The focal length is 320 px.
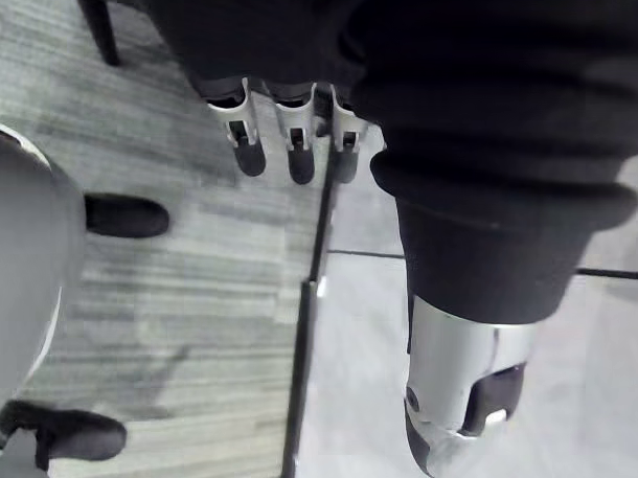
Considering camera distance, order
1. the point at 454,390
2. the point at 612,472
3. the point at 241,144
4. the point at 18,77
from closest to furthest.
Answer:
the point at 454,390 → the point at 241,144 → the point at 612,472 → the point at 18,77

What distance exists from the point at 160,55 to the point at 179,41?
637 mm

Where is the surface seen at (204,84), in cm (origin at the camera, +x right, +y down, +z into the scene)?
(-3.8, -5.2, 10.8)

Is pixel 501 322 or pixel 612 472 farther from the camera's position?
pixel 612 472

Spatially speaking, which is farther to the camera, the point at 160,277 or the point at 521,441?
the point at 160,277

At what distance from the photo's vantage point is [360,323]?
543 millimetres

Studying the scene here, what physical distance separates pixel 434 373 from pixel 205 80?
0.111 metres

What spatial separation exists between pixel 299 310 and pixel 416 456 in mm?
655

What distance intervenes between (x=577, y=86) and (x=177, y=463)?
806 mm

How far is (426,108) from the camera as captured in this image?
5.3cm

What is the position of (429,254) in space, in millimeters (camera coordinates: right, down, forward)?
(23, 3, 64)

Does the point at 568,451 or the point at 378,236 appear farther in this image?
the point at 378,236

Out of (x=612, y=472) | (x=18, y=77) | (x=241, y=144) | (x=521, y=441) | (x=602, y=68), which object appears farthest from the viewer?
(x=18, y=77)

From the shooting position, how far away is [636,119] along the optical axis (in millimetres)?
47

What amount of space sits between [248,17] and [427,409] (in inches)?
4.21

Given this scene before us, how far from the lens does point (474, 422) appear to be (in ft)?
0.250

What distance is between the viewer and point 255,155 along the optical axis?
0.155m

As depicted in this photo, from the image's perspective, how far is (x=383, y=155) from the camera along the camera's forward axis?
0.067 m

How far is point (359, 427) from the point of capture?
50.3cm

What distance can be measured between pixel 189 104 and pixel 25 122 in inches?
10.05

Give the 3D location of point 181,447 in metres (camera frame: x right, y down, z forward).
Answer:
(-0.271, 0.412, 0.626)

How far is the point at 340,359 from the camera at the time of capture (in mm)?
576

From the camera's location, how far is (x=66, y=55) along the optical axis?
21.47 inches
